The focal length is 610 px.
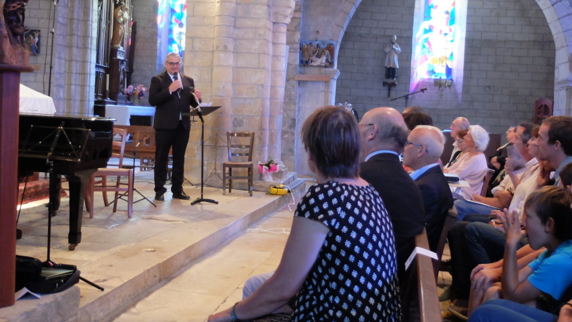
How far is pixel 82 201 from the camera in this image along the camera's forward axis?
367 centimetres

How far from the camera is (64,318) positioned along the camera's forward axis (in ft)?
9.18

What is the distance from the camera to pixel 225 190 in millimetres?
7622

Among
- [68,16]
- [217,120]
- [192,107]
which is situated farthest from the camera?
[68,16]

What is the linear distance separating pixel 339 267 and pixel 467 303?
6.98 ft

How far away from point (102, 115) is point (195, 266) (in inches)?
301

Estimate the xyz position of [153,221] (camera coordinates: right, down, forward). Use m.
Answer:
(-1.11, 0.50, 5.13)

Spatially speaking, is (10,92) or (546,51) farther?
(546,51)

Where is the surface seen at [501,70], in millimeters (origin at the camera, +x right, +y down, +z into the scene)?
(5418, -2282, 15349)

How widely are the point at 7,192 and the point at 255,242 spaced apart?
324 centimetres

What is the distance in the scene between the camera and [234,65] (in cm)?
780

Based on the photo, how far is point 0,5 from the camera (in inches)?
88.8

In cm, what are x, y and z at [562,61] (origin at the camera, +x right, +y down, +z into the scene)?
(577, -209, 1275)

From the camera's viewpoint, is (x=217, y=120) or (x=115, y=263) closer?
(x=115, y=263)

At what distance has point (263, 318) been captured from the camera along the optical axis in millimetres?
1831

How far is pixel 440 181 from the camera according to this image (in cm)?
308

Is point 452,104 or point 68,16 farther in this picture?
point 452,104

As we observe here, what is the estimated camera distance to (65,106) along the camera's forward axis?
34.9 ft

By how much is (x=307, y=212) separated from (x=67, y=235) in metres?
2.93

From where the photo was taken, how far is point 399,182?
2.49m

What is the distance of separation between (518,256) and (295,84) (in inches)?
392

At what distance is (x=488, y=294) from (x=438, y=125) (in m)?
13.3

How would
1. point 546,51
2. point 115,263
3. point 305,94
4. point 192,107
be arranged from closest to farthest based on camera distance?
point 115,263 → point 192,107 → point 305,94 → point 546,51
